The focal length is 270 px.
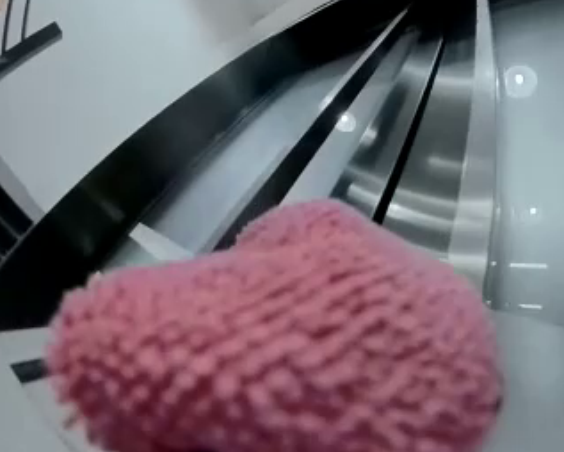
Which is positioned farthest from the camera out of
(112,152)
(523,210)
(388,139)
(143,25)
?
(143,25)

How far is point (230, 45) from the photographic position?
3857mm

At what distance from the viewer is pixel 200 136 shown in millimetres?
1053

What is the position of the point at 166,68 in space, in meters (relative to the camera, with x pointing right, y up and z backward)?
(-1.732, 2.088, -3.298)

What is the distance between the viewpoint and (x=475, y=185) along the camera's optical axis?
15.6 cm

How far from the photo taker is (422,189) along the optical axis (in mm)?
281

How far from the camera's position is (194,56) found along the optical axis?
11.559ft

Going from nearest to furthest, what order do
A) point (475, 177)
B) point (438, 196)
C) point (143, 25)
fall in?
point (475, 177) → point (438, 196) → point (143, 25)

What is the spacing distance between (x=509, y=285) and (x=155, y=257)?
656 millimetres

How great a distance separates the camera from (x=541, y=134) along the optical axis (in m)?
0.213

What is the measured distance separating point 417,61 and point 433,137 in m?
0.320

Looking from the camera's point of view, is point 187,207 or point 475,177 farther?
point 187,207

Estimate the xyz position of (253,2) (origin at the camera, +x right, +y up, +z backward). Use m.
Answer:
(-0.706, 3.911, -3.785)

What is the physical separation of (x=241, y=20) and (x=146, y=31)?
174.8cm

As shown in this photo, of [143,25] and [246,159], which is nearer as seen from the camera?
[246,159]

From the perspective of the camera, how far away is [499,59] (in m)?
0.331

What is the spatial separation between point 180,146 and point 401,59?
0.851 m

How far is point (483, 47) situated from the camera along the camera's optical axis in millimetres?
243

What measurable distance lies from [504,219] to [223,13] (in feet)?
16.742

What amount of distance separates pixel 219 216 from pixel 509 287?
1.671 feet

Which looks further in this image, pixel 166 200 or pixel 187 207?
pixel 166 200

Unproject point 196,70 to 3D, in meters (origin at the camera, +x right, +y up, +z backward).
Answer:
(-1.382, 2.237, -3.575)

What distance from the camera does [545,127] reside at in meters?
0.213
